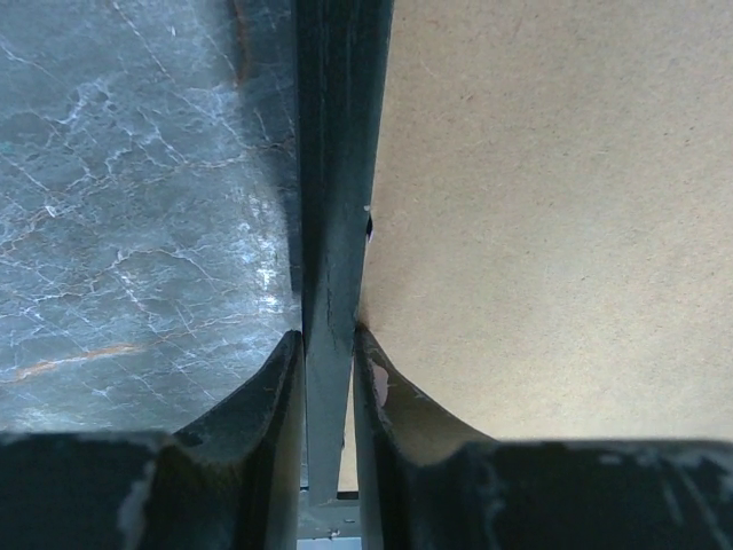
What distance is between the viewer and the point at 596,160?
0.115 m

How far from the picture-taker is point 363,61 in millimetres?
89

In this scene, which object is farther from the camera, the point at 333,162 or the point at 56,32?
the point at 333,162

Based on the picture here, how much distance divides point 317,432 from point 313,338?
2.61 inches

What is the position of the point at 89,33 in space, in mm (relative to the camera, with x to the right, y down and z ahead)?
(-49, -43, 84)

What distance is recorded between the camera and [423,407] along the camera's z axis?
0.088m

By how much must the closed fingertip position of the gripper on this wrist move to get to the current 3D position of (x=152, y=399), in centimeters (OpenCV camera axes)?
(-7.5, 3.1, 4.6)

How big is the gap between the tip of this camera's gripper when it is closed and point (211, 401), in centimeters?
8.0

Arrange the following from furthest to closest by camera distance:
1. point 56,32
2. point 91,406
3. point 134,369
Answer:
point 91,406, point 134,369, point 56,32

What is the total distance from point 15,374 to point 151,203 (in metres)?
0.110

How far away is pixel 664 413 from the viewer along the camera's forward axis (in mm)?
219

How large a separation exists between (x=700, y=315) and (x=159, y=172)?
0.554ft

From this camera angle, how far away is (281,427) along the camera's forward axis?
76 millimetres

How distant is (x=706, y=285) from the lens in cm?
15.5

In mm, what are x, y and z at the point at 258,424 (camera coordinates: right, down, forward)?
(-17, 24, 78)

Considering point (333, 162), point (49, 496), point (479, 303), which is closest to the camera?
point (49, 496)

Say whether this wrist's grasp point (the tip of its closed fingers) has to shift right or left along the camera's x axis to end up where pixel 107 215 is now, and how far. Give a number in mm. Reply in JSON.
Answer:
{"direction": "left", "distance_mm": 52}

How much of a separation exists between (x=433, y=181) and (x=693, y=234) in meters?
0.076

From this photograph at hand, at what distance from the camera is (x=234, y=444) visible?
0.067 m

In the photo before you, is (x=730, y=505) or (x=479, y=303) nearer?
(x=730, y=505)

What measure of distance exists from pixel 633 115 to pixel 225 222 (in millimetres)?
94

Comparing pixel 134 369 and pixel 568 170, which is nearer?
pixel 568 170

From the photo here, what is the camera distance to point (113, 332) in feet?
0.510

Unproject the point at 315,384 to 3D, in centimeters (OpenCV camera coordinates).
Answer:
(-1.8, 3.7, 16.6)

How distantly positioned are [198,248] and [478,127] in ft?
0.247

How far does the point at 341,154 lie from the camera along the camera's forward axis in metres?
0.104

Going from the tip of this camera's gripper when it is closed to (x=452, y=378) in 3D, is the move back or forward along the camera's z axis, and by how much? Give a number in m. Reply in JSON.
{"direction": "forward", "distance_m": 0.037}
